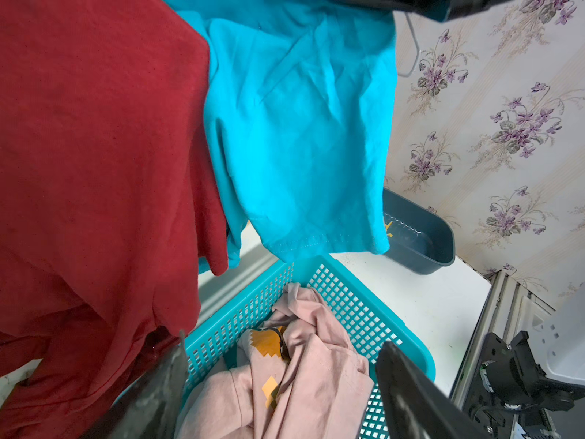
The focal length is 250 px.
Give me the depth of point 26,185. I'd estimate 116 millimetres.
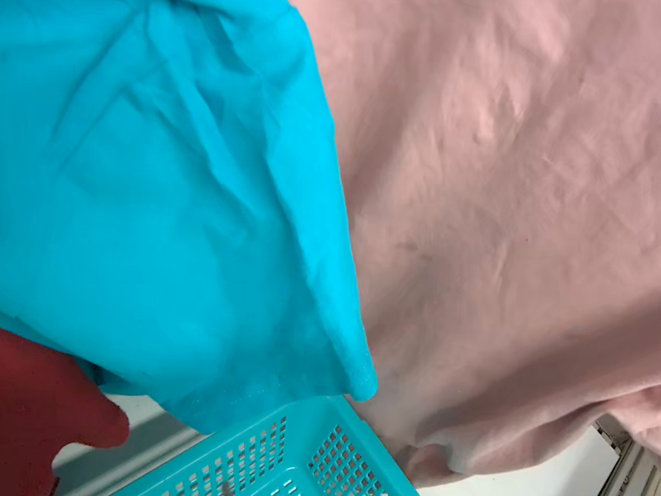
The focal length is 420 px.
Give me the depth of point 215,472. I'd estimate 388 millimetres.
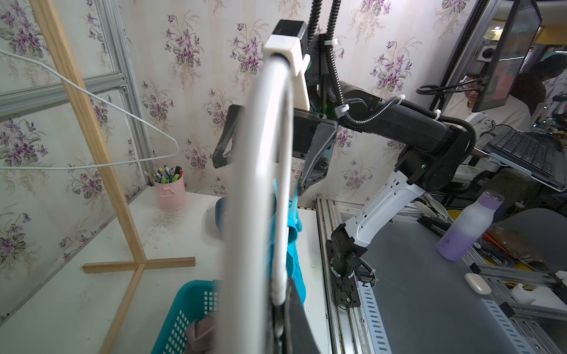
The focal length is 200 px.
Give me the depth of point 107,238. I'd estimate 609 millimetres.
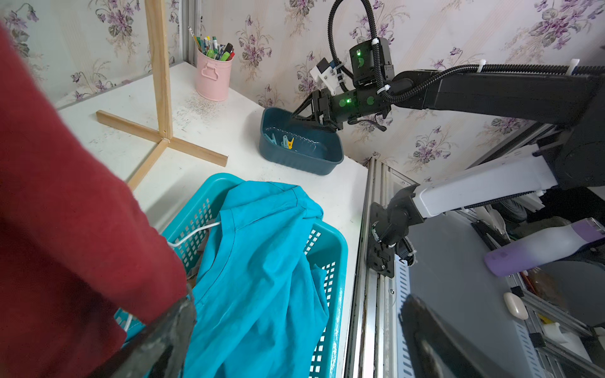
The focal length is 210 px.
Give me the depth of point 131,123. I'd estimate 454 millimetres.
